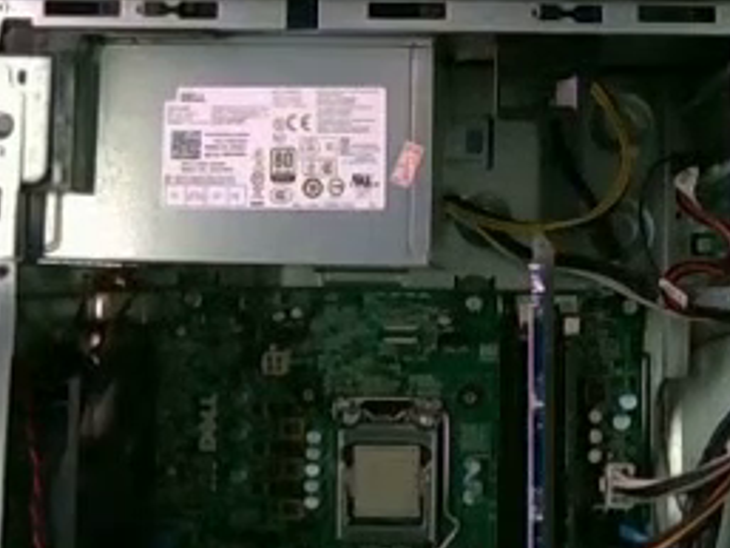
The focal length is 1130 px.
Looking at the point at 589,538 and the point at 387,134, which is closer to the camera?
the point at 387,134

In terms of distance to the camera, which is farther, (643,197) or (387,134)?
(643,197)

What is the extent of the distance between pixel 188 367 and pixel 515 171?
17.9cm

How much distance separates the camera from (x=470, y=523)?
20.61 inches

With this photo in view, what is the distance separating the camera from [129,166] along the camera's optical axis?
0.399 metres

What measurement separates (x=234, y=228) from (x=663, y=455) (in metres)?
0.244

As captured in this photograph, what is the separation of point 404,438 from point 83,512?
163 mm

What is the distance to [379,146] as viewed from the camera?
15.30 inches

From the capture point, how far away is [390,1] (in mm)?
379

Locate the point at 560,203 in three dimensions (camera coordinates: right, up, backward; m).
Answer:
(0.094, 0.034, -0.531)

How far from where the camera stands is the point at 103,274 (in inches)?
19.16

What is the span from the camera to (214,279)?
542mm

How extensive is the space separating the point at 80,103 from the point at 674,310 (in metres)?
0.267

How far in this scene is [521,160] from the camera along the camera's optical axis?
53.4 centimetres

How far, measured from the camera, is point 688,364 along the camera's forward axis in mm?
526

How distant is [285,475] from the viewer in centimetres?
53.1

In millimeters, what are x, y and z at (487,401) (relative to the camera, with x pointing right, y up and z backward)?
(57, -59, -525)

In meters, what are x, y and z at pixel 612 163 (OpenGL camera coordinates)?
(0.118, 0.053, -0.529)

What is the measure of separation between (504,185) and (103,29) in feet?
0.709

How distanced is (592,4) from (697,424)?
0.238 metres
